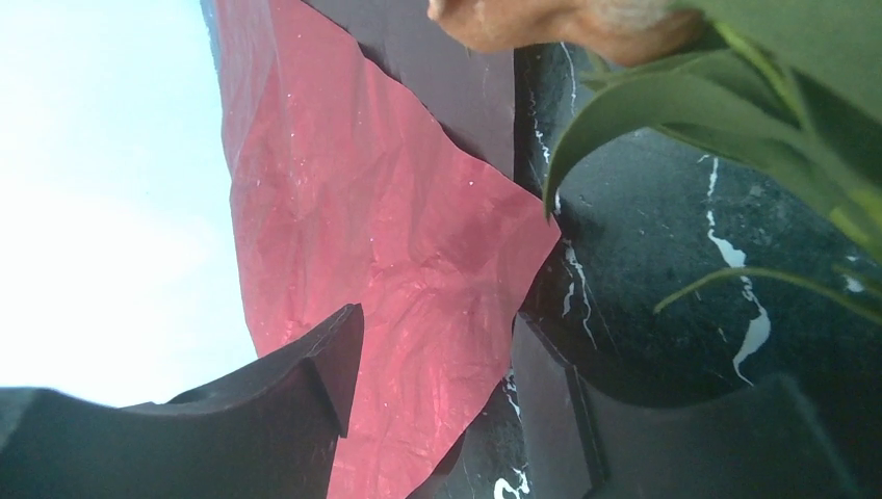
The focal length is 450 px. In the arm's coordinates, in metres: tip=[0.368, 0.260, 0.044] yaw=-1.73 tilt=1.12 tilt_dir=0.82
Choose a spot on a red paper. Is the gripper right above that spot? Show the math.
Red paper: pixel (384, 224)
Where the gripper would land: (473, 292)
Error right in the picture ≈ -0.060 m
Error up in the picture ≈ 0.012 m
Picture right, in the arm's axes = (cos(yaw), sin(yaw)) = (cos(-1.73), sin(-1.73)) = (-0.159, -0.987)
Picture up, in the arm's axes = (-sin(yaw), cos(yaw)) = (0.987, -0.159)
Move = error right · picture right + error up · picture up = -0.060 · (-0.159, -0.987) + 0.012 · (0.987, -0.159) = (0.021, 0.057) m
New position = tip + move = (0.368, 0.260) + (0.021, 0.057) = (0.389, 0.317) m
Distance to move = √(0.021² + 0.057²) = 0.061 m
Lined up (within 0.02 m)? 0.061 ≥ 0.02, so no
